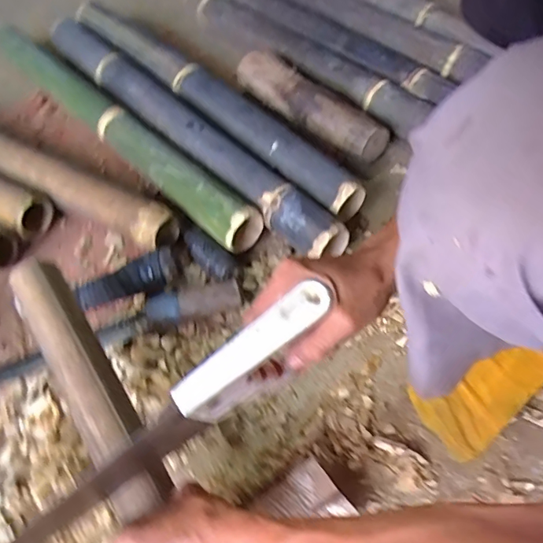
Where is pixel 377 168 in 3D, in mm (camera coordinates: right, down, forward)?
(145, -142, 684)

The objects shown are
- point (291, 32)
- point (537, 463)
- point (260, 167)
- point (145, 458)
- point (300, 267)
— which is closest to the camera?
point (300, 267)

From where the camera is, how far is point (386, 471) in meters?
0.475

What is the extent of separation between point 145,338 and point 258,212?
19.6 cm

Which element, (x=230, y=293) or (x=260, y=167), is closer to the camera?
(x=230, y=293)

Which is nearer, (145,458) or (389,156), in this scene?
(145,458)

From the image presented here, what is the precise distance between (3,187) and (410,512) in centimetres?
62.4

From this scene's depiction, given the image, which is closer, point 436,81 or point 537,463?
point 537,463

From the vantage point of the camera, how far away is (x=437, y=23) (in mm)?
765

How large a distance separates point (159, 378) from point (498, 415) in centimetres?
34.1

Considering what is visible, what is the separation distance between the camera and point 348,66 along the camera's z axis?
0.721m

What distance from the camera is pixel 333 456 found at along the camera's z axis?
0.485 m

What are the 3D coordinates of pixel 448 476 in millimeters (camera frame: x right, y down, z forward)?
(168, 194, 471)

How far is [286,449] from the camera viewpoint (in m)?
0.497

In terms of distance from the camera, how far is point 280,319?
0.328 meters

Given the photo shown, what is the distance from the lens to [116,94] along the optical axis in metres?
0.688

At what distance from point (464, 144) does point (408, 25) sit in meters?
0.688

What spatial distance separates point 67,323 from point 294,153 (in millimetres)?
339

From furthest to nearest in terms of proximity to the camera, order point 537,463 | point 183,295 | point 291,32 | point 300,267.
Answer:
point 291,32, point 183,295, point 537,463, point 300,267

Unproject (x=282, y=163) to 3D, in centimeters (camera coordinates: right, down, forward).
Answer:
(1.4, -13.6, 62.7)

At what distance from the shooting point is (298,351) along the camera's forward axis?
340 millimetres

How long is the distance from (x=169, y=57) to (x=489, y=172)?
682mm

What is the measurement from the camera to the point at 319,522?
0.962 ft
